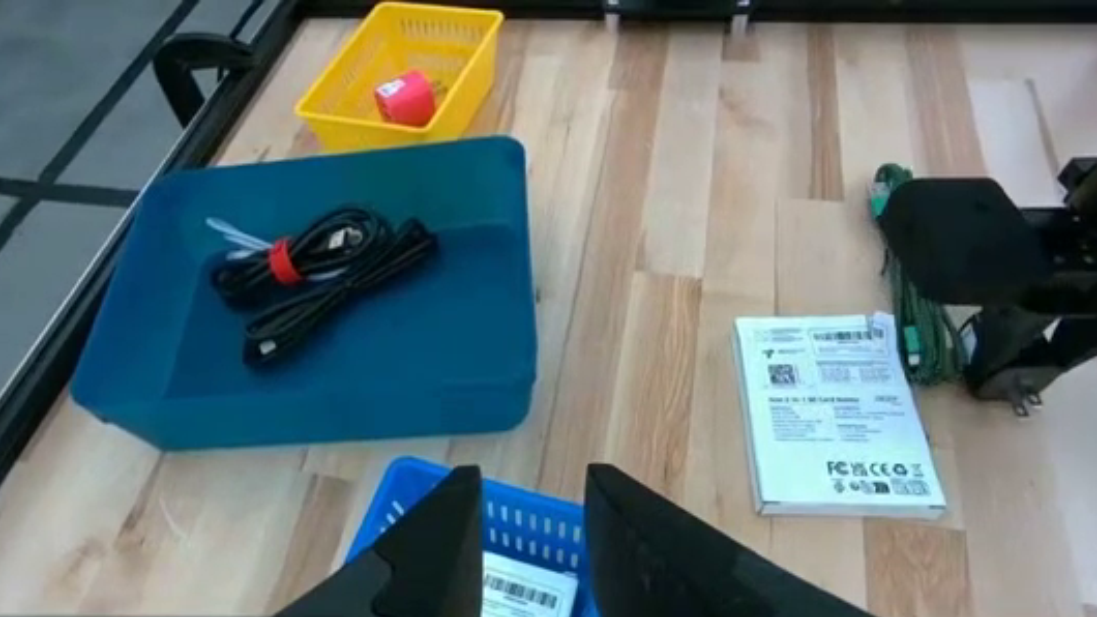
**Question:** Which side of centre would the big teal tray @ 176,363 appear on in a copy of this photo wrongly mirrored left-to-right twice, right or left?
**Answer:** Left

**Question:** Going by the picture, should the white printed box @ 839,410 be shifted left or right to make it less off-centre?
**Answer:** Left

